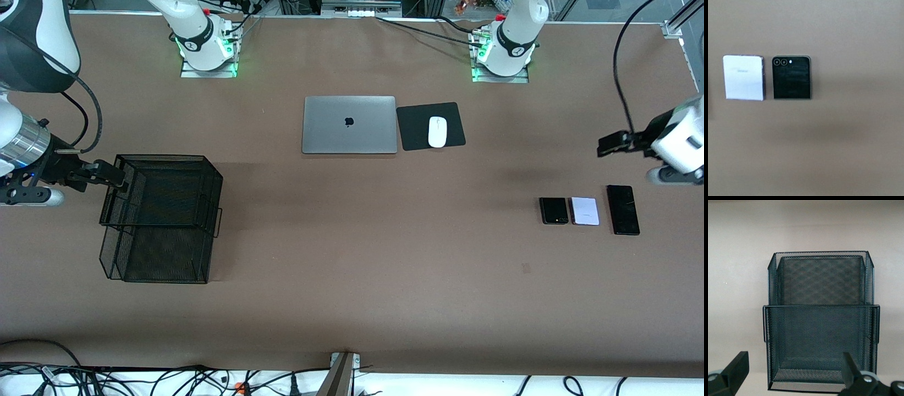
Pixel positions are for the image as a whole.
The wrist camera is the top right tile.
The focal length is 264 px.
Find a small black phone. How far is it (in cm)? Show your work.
Location: (792, 76)
Edges: (791, 55), (792, 99)
Apparent span = √((792 − 791)² + (99 − 55)²) = 44 px
Real span ≈ 8.4 cm
Depth = focal length × real span ÷ apparent span = 264 × 8.4 ÷ 44 = 50.4 cm
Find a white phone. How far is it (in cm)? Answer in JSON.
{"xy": [743, 76], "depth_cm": 49.9}
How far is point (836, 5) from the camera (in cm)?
46.5
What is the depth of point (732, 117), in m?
0.541
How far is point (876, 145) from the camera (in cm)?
54.3
